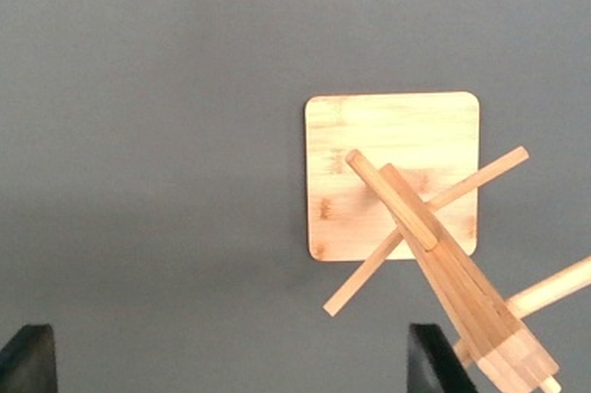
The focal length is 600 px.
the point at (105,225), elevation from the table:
0.000 m.
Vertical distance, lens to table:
0.573 m.
